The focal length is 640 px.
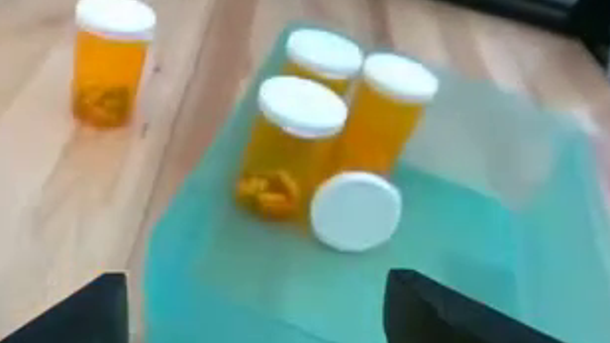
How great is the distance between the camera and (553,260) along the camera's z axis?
14.69 inches

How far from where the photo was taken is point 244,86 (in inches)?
18.47

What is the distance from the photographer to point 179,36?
501mm

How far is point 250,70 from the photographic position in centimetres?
49.2

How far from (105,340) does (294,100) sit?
25.2cm

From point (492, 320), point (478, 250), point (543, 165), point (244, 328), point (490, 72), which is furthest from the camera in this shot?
point (490, 72)

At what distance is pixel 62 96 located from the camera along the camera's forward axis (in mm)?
386

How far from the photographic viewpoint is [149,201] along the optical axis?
336 mm

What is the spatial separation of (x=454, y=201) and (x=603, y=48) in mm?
434

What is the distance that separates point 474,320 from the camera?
0.087 m

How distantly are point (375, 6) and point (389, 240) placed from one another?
0.381 m

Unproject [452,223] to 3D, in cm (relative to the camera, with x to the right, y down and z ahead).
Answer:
(8.9, 3.2, 41.4)

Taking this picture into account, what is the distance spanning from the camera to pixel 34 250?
0.283 metres

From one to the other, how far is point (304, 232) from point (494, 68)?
36.6cm

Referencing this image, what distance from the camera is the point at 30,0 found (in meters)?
0.470

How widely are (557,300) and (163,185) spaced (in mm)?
215

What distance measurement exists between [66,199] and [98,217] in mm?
20

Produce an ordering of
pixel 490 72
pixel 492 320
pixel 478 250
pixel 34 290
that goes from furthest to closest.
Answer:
pixel 490 72 > pixel 478 250 > pixel 34 290 > pixel 492 320

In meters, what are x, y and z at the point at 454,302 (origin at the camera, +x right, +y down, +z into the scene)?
(0.020, 0.018, 0.093)

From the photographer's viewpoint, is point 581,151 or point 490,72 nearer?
point 581,151

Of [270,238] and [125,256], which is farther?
[270,238]

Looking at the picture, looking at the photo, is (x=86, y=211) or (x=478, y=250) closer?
(x=86, y=211)

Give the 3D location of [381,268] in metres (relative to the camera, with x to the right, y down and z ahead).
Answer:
(0.040, 0.053, 0.356)
